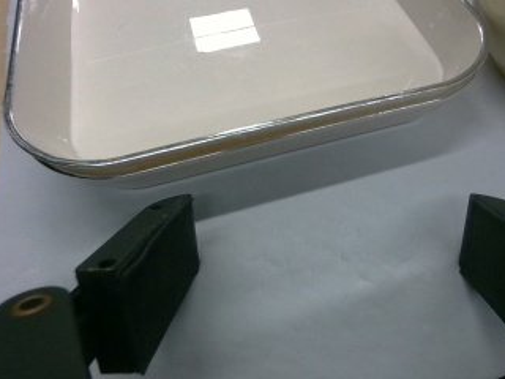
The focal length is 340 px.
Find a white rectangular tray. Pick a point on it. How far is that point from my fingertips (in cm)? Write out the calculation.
Where the fingertips would meet: pixel (332, 212), depth ≈ 11.4 cm
White rectangular tray: pixel (229, 78), depth ≈ 13.0 cm
Forward = object depth - fingertip depth = 13.0 - 11.4 = 1.6 cm
Right of the fingertips ≈ -3.8 cm
Down from the fingertips ≈ -5.0 cm
Distance = √(forward² + right² + down²) = √(1.6² + (-3.8)² + (-5.0)²) = 6.5 cm
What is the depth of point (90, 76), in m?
0.129
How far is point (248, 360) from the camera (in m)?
0.090
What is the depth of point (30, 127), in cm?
9.9
